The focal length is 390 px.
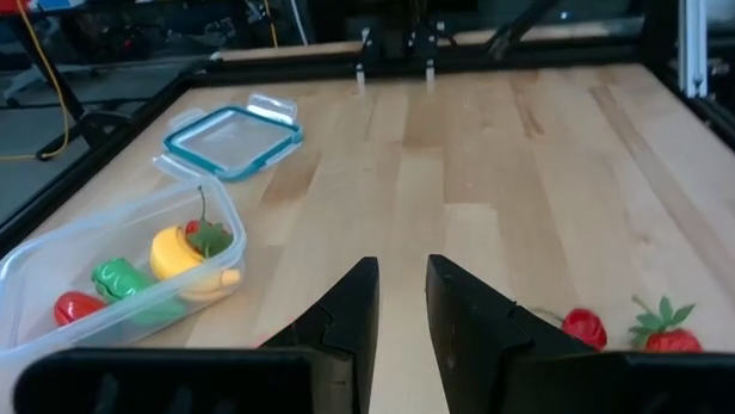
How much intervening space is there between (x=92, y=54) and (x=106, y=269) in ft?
13.50

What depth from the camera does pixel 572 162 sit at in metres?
0.39

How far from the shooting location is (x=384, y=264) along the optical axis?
320 mm

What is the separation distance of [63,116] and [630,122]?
340.7 centimetres

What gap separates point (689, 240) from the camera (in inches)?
11.94

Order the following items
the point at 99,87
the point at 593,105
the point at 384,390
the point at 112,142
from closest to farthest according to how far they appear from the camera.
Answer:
1. the point at 384,390
2. the point at 593,105
3. the point at 112,142
4. the point at 99,87

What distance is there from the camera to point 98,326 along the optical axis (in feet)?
0.81

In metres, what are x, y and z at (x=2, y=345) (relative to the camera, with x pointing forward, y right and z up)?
(0.250, -0.238, -0.090)

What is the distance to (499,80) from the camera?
0.56m

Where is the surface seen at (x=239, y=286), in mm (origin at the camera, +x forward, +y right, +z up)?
(317, -105, -66)

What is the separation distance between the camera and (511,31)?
0.55 meters

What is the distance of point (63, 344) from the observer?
0.24 meters

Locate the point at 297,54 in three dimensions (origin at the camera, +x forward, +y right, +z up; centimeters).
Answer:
(71.5, -12.9, 28.3)

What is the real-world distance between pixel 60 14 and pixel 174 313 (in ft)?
7.27

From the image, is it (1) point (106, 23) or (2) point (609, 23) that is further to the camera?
(1) point (106, 23)

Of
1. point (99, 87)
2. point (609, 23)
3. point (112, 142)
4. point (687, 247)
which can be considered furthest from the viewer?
point (99, 87)

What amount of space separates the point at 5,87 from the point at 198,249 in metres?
4.15

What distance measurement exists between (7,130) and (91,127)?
3038mm

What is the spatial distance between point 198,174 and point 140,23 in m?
3.79

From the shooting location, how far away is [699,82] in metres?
0.46

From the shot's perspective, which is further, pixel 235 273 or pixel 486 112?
pixel 486 112

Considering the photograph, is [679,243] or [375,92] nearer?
[679,243]

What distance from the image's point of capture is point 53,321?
12.06 inches
